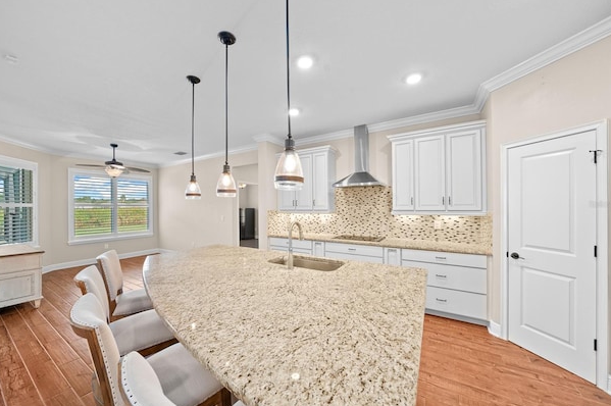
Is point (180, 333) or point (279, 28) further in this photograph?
point (279, 28)

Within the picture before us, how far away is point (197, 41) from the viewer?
1.85 m

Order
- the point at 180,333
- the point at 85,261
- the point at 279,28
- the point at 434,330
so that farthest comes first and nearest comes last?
the point at 85,261
the point at 434,330
the point at 279,28
the point at 180,333

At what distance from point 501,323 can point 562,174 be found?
154 centimetres

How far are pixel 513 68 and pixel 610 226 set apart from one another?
1.54 metres

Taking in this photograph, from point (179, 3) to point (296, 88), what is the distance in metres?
1.32

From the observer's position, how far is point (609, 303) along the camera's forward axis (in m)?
1.83

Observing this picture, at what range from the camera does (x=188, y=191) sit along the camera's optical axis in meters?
2.64

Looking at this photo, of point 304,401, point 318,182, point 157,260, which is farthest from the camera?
point 318,182

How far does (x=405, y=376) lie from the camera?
2.27ft

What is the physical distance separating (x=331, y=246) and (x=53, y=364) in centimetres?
317

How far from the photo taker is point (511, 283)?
2445 millimetres

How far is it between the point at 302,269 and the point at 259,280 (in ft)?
1.20

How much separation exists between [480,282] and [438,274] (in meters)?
0.41

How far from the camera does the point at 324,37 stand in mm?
1841

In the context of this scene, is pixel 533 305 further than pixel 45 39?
Yes

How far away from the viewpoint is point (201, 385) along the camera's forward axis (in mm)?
1043

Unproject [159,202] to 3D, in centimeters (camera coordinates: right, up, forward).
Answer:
(-424, 2, 684)

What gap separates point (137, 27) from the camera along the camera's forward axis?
5.55ft

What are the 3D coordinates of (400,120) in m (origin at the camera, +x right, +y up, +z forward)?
(1.39, 1.21, 3.60)

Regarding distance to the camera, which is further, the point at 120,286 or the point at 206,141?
the point at 206,141

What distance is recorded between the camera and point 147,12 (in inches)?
62.0

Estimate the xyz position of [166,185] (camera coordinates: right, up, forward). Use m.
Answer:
(-3.93, 0.50, 6.68)
